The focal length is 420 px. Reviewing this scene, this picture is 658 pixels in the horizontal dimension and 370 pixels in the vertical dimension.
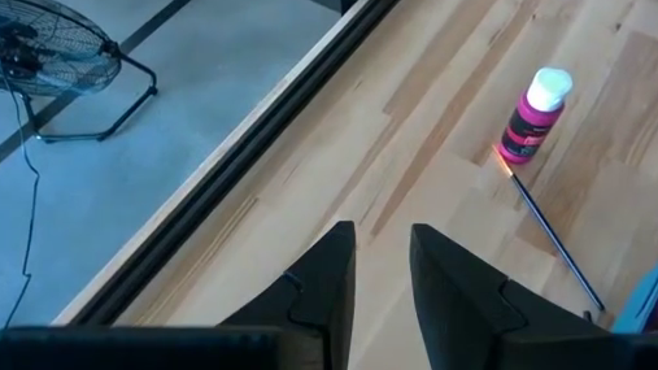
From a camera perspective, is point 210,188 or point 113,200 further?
point 113,200

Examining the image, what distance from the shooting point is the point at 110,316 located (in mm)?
351

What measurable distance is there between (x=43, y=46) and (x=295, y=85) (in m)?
1.237

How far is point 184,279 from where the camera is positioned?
1.199 ft

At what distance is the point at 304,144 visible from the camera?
0.415 meters

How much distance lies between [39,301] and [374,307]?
4.371 feet

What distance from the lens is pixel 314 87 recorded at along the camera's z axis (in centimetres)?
43.6

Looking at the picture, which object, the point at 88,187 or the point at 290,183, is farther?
the point at 88,187

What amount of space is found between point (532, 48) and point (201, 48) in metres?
1.513

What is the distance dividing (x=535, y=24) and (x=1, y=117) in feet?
6.260

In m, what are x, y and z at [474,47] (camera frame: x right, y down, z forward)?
(0.160, -0.151, 0.450)

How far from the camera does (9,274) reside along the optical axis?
133.8 cm

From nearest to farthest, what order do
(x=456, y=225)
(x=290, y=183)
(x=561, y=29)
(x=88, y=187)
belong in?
(x=456, y=225) < (x=290, y=183) < (x=561, y=29) < (x=88, y=187)

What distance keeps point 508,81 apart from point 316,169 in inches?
8.67

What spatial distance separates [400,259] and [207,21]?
1705 millimetres

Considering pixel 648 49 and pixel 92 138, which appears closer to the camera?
pixel 648 49

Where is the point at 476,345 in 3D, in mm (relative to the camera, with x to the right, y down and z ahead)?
(23, 25, 65)

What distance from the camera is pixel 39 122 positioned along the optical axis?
5.287 ft

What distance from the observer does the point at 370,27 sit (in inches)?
18.58

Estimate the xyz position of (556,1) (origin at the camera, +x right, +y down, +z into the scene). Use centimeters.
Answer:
(26.4, -21.3, 46.9)

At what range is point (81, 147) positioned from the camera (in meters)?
1.538

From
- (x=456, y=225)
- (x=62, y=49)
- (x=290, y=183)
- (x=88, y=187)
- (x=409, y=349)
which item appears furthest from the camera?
(x=88, y=187)

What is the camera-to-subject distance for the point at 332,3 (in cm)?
174.8
